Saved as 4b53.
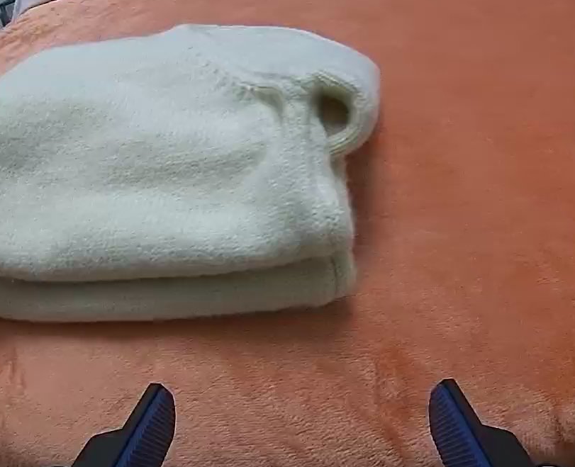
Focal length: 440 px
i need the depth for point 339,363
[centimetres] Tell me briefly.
That's 17.1 cm.
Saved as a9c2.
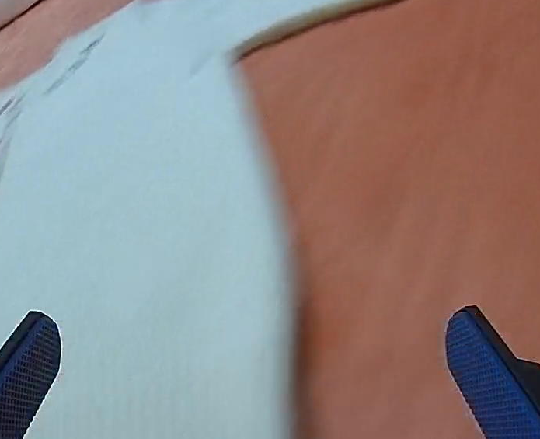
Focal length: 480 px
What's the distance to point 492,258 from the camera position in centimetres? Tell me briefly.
I'd estimate 17.3 cm.
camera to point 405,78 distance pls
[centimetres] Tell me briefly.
About 25.4 cm.
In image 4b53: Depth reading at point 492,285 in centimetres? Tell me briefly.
Its depth is about 18.9 cm.
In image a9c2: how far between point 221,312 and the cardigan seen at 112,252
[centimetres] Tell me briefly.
7.8 cm
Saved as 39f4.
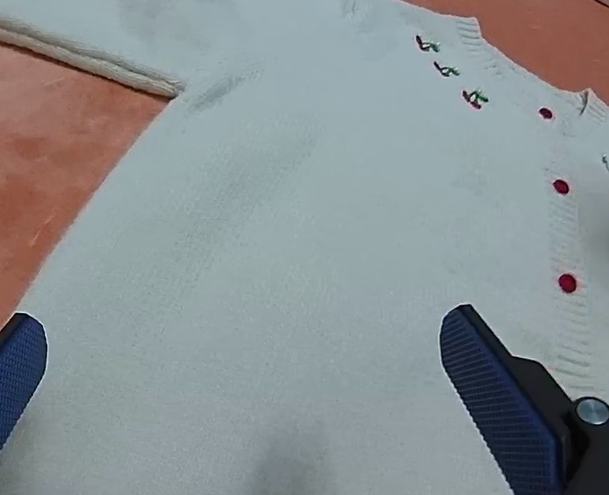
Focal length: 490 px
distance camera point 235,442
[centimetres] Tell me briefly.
16.4 cm.
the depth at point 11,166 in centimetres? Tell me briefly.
Roughly 18.9 cm from the viewpoint.
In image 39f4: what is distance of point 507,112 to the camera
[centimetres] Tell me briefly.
34.0 cm.
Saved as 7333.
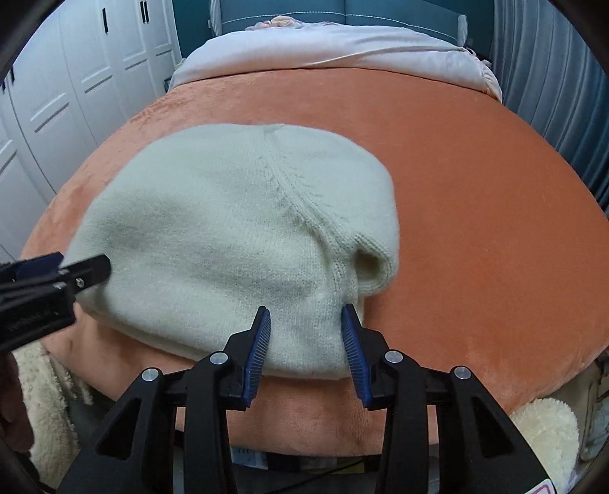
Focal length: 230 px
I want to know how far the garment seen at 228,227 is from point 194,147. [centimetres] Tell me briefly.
I get 10.2 cm.
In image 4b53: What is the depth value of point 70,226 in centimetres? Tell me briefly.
It's 17.0 cm away.
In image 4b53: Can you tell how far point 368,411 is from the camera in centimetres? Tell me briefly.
15.9 cm or so.
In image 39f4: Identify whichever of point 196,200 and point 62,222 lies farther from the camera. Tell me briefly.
That would be point 196,200.
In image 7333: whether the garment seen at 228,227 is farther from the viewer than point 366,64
nope
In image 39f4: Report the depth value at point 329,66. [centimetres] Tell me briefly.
30.6 cm, roughly.
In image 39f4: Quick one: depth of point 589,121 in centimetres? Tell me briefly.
It's 37.2 cm away.
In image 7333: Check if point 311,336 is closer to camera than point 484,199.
yep
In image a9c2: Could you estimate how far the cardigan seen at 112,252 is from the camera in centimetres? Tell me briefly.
Approximately 23.6 cm.
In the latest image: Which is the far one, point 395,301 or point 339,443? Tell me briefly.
Point 395,301, by depth.
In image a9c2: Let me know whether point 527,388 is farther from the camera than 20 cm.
nope
